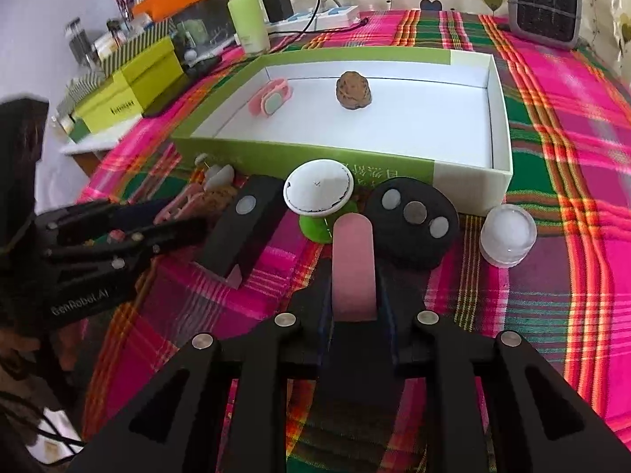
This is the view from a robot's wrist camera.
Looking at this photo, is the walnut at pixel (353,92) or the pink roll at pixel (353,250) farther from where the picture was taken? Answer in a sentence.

It's the walnut.

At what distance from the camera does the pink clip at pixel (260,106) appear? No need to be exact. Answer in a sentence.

The camera is 9 inches from the pink clip at pixel (260,106).

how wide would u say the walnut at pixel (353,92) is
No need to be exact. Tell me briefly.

Somewhere near 1 inch.

